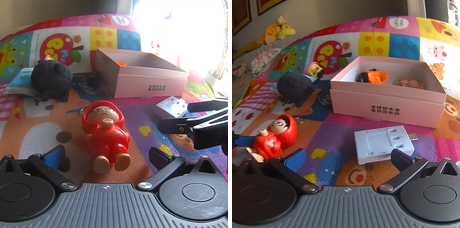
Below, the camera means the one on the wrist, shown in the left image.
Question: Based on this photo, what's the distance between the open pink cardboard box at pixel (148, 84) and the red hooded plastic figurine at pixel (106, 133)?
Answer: 0.188 metres

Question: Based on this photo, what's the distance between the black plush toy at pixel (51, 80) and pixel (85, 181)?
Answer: 0.167 metres

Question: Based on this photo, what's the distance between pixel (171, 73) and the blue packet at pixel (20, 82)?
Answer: 0.329 metres

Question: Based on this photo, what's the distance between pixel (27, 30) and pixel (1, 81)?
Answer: 0.212 metres

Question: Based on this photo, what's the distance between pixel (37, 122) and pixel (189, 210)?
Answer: 0.214 metres

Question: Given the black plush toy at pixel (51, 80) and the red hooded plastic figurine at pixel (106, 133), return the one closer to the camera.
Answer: the red hooded plastic figurine

